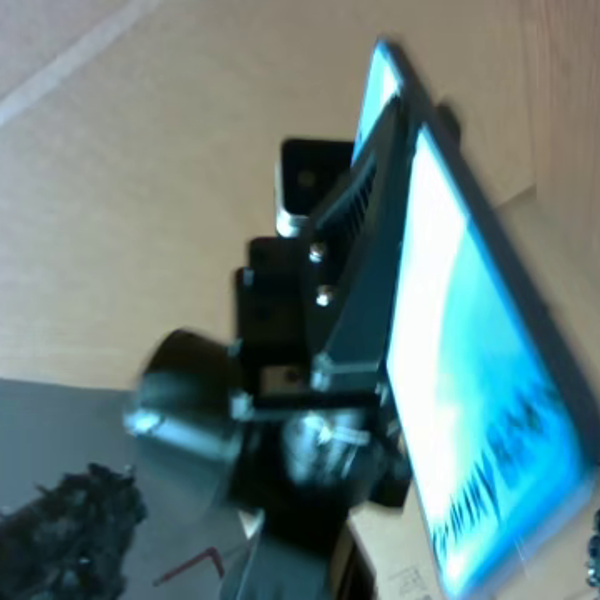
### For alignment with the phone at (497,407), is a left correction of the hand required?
No

